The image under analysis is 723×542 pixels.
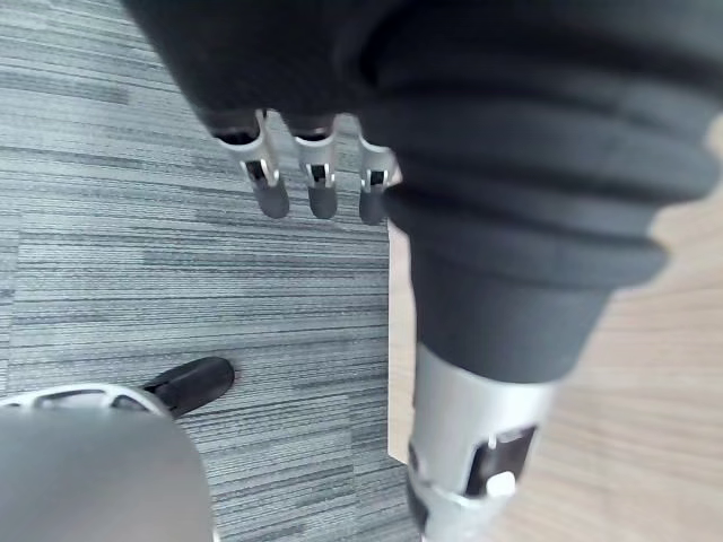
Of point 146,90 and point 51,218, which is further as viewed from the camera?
point 146,90

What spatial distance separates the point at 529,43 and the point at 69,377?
620mm

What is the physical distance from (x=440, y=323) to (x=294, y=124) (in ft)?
0.241

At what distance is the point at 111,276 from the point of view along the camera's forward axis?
0.507 meters

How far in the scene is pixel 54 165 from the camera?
510 millimetres

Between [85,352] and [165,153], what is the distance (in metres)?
0.333

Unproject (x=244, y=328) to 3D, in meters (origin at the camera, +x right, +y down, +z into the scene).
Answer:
(-0.206, 0.079, 0.560)

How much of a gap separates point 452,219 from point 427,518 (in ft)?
0.247

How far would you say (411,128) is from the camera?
1.75 inches

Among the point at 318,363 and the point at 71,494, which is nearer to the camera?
the point at 71,494

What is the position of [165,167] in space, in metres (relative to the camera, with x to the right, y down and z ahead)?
(-0.339, -0.186, 0.568)

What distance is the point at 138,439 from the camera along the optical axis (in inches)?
7.89

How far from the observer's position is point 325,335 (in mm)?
607

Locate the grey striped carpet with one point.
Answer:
(136, 260)

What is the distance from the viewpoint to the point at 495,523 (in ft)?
1.227

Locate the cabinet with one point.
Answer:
[667,384]

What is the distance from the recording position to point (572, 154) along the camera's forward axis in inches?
1.88

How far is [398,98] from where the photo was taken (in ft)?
0.147
